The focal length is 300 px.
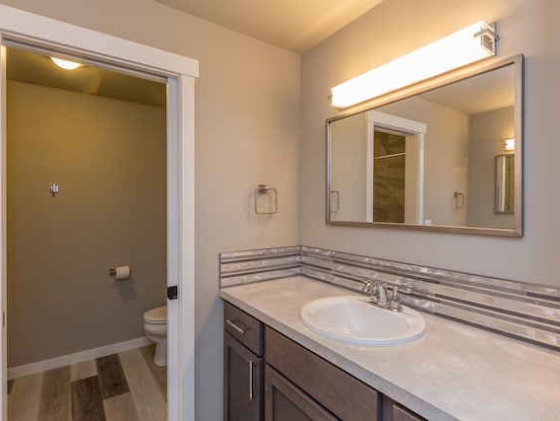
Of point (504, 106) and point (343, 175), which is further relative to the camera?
point (343, 175)

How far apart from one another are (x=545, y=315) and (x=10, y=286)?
3.17 m

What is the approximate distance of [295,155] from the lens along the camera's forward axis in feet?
6.49

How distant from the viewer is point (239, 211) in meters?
1.73

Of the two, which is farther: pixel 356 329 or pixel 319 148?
pixel 319 148

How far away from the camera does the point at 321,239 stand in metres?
1.86

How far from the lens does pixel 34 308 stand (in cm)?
234

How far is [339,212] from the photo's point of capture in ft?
5.74

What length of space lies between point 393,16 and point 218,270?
5.07ft

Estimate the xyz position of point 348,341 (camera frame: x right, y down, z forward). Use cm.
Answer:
(23, 43, 101)

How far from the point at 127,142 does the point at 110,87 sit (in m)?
0.51

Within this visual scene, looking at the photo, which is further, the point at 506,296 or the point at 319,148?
the point at 319,148

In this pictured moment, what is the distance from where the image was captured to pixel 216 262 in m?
1.65

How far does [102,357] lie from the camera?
2.59 meters

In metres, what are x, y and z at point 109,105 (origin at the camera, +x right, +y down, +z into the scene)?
(-1.51, -0.93, 2.61)

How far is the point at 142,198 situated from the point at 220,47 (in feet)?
5.61

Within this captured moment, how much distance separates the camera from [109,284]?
8.71 ft

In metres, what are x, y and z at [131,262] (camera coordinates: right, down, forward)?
(-1.38, 0.48, 2.75)

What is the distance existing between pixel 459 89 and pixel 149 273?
2.77m

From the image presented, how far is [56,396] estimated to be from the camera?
6.75ft

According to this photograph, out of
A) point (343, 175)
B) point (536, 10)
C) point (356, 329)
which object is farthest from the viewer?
point (343, 175)

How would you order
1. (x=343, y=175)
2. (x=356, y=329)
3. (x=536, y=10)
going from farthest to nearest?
(x=343, y=175)
(x=356, y=329)
(x=536, y=10)

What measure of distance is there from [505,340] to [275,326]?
811 millimetres
